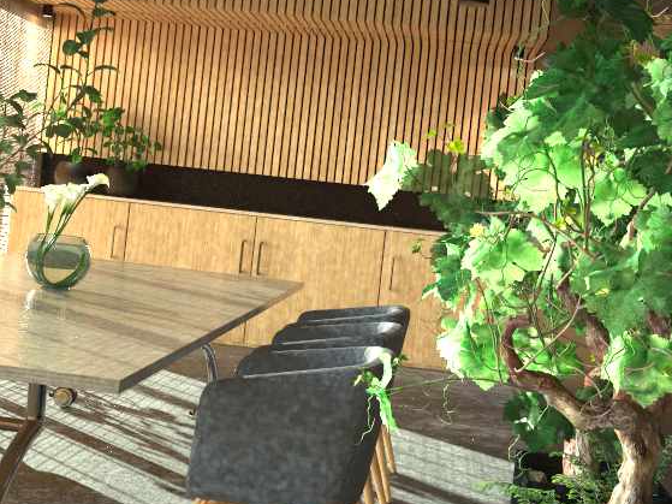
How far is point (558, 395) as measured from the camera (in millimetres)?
1853

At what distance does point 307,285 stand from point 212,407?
21.2 feet

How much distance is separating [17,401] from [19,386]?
1.52ft

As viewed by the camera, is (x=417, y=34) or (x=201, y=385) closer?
(x=201, y=385)

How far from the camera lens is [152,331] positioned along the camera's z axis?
12.6 ft

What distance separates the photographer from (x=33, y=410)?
11.9ft

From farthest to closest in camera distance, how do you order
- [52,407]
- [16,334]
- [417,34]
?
[417,34] → [52,407] → [16,334]

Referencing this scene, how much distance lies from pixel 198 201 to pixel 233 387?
7.49m

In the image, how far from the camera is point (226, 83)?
34.9 ft

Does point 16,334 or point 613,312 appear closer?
point 613,312

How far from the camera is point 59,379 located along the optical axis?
287 centimetres

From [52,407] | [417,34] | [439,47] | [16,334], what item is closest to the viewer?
[16,334]

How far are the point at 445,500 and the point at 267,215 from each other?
4927 millimetres

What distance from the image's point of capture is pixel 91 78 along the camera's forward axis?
424 inches

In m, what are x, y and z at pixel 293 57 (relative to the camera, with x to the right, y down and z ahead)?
(-0.42, -1.95, 10.56)

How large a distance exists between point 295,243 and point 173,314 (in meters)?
5.65

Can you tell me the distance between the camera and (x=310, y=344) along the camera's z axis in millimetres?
4466

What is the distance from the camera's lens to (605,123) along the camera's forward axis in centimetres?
126

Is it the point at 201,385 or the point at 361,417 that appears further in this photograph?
the point at 201,385

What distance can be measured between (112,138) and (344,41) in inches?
97.9

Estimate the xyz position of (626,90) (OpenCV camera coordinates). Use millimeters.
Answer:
(316, -175, 1152)

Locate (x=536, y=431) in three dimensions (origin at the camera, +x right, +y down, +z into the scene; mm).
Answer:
(437, 389, 2354)

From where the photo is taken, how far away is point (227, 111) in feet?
34.9
